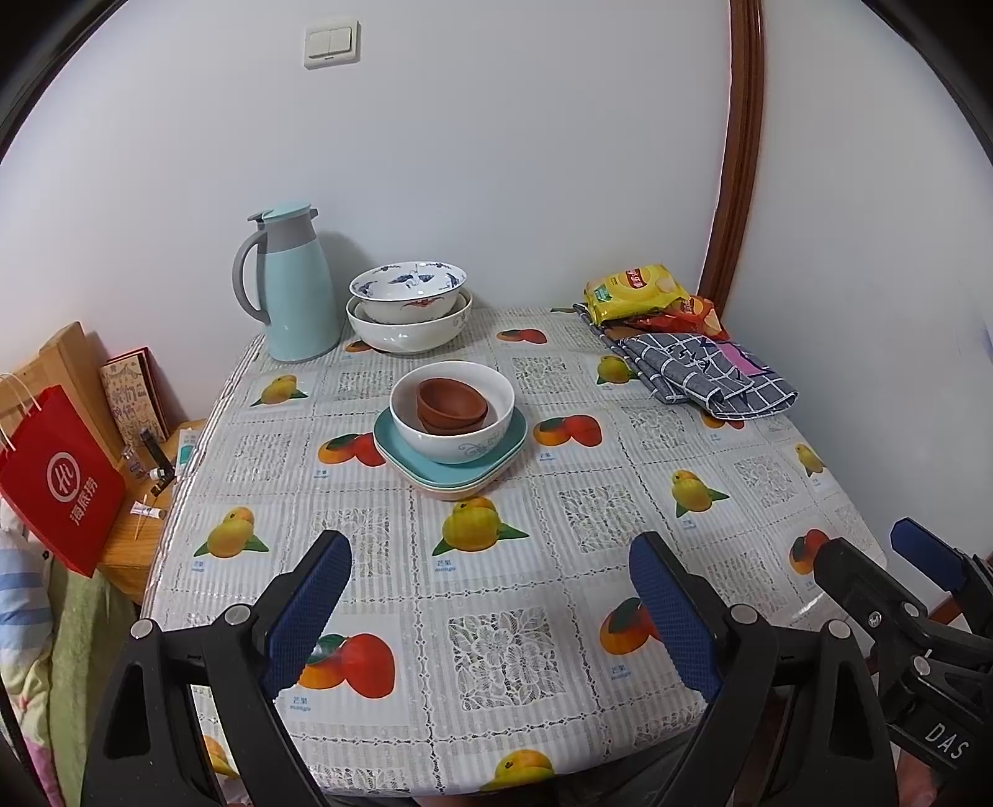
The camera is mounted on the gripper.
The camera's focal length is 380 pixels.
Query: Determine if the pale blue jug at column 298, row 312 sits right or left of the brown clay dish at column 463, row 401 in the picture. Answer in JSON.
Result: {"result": "left"}
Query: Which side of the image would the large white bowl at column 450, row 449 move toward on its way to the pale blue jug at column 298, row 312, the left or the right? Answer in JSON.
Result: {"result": "left"}
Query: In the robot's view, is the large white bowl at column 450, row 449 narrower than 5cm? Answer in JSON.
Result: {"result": false}
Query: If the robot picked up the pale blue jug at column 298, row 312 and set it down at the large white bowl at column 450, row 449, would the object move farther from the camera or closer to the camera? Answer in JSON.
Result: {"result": "closer"}
